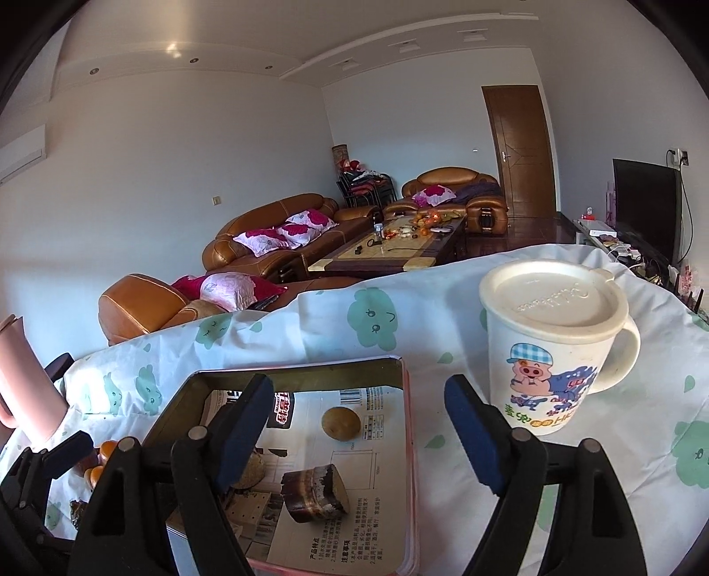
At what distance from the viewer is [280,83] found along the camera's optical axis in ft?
9.505

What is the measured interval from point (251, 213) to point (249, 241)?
582 millimetres

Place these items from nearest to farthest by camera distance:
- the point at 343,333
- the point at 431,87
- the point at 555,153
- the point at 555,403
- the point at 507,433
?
1. the point at 507,433
2. the point at 555,403
3. the point at 343,333
4. the point at 555,153
5. the point at 431,87

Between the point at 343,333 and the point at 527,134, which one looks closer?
the point at 343,333

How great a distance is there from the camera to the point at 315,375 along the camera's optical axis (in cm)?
21.0

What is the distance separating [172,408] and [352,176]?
4.213 m

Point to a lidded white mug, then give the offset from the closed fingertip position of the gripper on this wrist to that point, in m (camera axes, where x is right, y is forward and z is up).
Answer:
(553,341), offset (0.090, -0.028, 0.020)

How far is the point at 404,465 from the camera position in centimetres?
15.5

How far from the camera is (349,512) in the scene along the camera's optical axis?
131mm

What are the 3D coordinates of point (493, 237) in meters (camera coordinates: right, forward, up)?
(1.640, 2.922, 0.812)

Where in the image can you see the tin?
(409,443)

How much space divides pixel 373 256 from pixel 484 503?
155.3cm

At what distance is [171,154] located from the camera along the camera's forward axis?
1.897 m

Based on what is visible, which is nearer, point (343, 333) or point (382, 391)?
point (382, 391)

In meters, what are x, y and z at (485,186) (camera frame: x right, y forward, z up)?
(1.622, 2.954, 1.504)

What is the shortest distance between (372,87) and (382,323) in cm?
468.8

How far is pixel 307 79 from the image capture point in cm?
313.1

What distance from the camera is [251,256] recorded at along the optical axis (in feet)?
7.309

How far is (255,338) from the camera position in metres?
0.252

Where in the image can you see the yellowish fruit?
(340,423)
